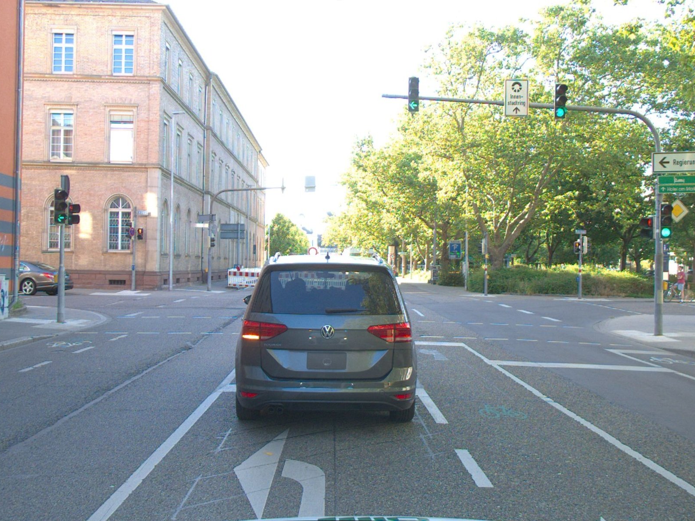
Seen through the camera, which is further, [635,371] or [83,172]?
[83,172]

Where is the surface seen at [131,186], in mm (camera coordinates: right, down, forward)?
(-10810, -3516, 34966)

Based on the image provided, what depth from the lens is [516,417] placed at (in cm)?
745

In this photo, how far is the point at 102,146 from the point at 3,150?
1829 centimetres

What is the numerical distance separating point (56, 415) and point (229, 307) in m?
16.4

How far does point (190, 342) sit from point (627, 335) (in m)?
10.6

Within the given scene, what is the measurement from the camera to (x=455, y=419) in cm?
713

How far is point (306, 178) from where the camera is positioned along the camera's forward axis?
38760 mm

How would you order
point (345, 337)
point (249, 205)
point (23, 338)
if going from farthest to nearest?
point (249, 205) > point (23, 338) > point (345, 337)

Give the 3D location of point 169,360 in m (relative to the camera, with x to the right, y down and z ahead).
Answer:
(-2.88, 1.53, 11.29)

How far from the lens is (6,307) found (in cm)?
1731

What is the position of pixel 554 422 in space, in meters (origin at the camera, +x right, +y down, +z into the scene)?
(2.10, 1.56, 7.14)

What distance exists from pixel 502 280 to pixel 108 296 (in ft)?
76.0

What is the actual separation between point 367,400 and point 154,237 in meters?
30.7

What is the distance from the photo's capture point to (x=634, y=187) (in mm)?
39009

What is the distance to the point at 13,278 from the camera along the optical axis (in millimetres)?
17854

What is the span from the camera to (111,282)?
35011mm

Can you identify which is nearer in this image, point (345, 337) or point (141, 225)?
point (345, 337)

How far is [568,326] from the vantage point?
19.3 meters

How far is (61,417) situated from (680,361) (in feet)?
34.6

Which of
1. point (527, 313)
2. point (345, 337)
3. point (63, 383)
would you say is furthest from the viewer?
point (527, 313)

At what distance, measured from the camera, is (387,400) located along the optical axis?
6035 millimetres

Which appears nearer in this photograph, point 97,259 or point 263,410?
point 263,410
